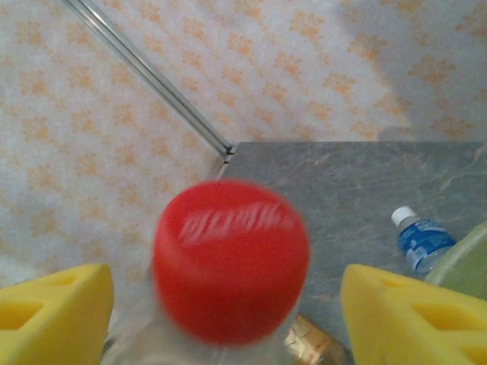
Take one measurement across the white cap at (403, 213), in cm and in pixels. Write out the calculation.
True span: about 3.2 cm
Edge pixels: (392, 220), (411, 209)
Span in pixels = sqrt((411 - 392)^2 + (220 - 209)^2) = 22 px
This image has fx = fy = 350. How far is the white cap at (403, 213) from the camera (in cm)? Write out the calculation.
Distance = focal length * true span / span in pixels = 350 * 3.2 / 22 = 50.9 cm
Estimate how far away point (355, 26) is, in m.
0.48
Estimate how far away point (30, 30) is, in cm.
66.2
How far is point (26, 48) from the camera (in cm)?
65.8
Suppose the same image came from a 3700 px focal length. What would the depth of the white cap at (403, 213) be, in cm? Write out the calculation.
Distance = focal length * true span / span in pixels = 3700 * 3.2 / 22 = 538.2 cm
